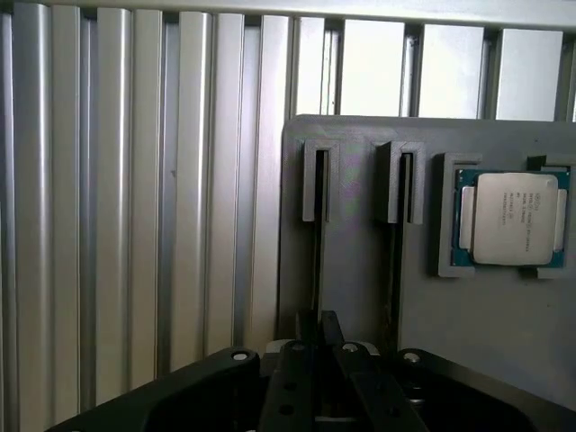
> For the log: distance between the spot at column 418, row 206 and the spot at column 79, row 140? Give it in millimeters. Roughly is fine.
166
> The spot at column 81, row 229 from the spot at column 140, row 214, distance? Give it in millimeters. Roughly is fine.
32
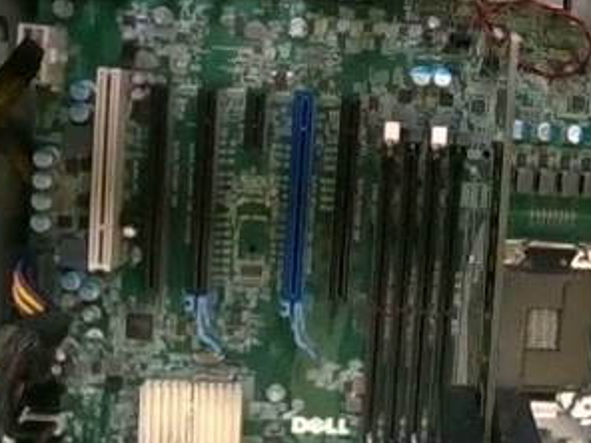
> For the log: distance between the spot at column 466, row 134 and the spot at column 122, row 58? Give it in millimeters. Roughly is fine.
152
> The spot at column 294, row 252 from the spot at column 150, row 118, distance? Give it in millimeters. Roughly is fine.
85
